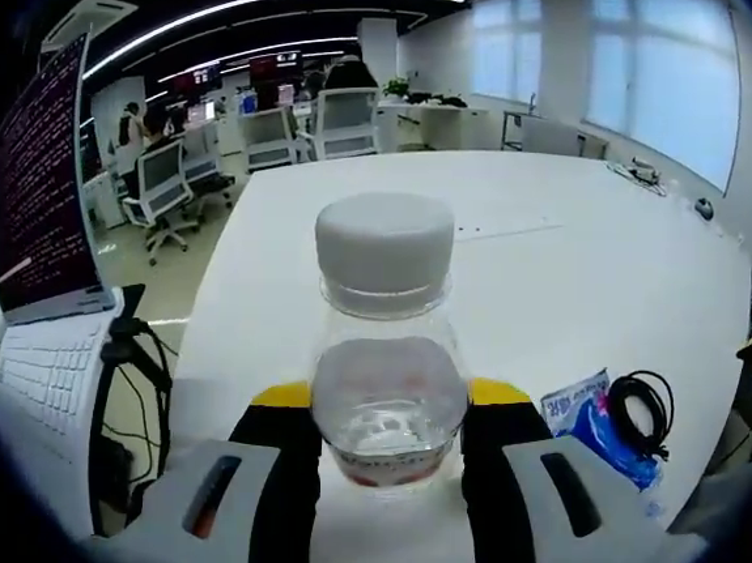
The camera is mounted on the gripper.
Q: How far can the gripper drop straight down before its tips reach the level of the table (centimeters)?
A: Around 14.6 cm.
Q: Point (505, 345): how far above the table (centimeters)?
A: Around 0.0 cm.
